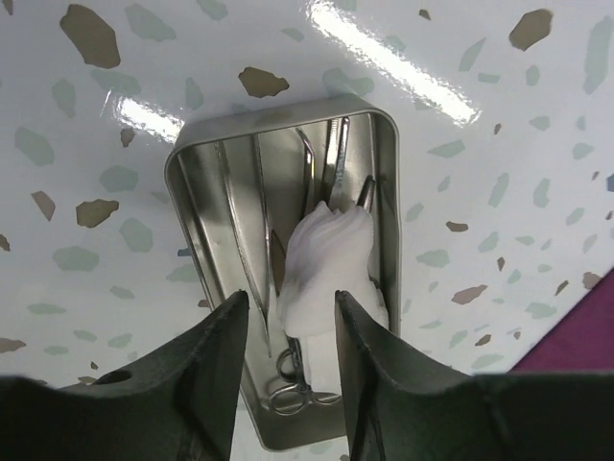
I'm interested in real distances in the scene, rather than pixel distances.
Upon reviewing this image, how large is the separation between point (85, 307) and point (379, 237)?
6.02 inches

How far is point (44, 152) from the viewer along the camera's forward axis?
0.483 feet

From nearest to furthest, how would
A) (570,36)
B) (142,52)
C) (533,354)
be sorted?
(142,52)
(570,36)
(533,354)

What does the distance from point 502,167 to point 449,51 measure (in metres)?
0.066

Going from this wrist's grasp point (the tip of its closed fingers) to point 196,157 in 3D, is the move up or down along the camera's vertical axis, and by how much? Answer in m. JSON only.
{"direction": "up", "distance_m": 0.056}

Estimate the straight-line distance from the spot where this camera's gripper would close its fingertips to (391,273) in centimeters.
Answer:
5.8

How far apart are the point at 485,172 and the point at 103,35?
17.5 cm

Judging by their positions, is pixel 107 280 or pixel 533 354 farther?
pixel 533 354

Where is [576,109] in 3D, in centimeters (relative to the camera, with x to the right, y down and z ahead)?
(12.6, -6.0, 17.8)

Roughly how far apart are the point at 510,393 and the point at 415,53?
0.151m

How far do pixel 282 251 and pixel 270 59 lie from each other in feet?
0.291

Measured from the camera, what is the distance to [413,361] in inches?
3.15

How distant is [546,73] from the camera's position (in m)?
0.166

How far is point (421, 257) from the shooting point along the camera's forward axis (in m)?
0.208

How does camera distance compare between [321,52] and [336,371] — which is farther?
[336,371]

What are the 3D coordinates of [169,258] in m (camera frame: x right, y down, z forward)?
(-0.070, 0.012, 0.181)

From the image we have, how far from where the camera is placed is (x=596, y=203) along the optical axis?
0.210 metres

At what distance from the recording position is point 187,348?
3.53 inches

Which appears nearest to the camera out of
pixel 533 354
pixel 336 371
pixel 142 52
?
pixel 142 52

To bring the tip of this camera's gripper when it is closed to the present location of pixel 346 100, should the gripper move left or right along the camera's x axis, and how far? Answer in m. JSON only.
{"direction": "right", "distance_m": 0.022}

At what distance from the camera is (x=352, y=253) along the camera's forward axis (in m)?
0.158

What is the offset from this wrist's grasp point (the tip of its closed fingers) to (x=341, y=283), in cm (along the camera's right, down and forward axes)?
(2.0, -0.2, 1.8)

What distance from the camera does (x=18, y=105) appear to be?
13.8cm

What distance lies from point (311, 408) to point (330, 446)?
6.5cm

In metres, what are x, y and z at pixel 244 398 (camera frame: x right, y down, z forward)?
(-0.042, 0.099, 0.224)

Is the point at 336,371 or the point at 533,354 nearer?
the point at 336,371

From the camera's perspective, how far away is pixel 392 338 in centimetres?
9.6
